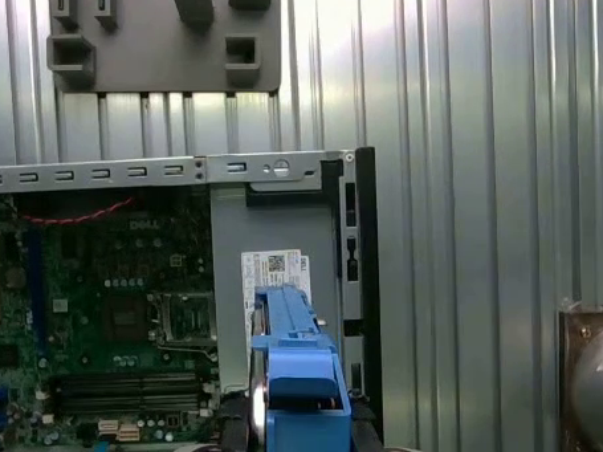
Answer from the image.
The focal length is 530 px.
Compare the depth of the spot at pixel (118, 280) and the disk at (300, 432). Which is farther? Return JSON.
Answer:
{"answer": "spot at pixel (118, 280)"}
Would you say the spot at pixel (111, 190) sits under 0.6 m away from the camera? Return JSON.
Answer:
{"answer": true}
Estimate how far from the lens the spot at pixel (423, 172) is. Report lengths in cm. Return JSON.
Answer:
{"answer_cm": 49.4}
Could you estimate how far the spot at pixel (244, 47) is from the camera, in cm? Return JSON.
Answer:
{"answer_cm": 44.6}
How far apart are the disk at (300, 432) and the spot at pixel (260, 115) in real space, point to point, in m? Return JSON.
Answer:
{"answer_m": 0.385}
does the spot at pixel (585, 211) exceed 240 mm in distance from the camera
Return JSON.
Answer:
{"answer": true}
